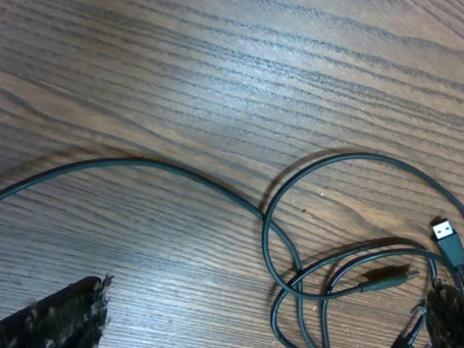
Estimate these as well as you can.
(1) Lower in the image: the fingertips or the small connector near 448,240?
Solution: the fingertips
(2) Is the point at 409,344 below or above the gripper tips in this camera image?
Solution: below
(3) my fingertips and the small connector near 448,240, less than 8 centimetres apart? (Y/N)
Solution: N
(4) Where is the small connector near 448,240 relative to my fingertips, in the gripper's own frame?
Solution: right 13.4 centimetres, down 7.7 centimetres, forward 13.3 centimetres
